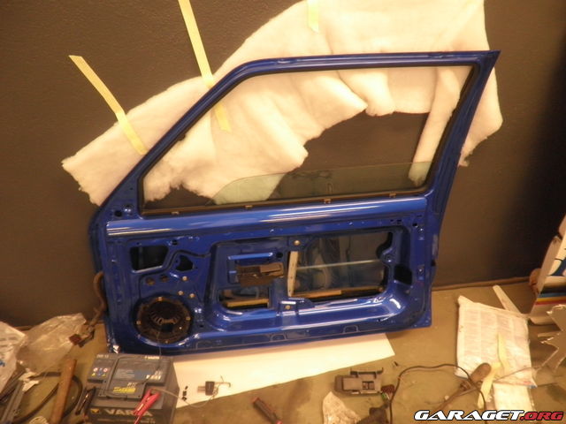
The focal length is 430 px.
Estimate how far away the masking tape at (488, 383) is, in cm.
150.4
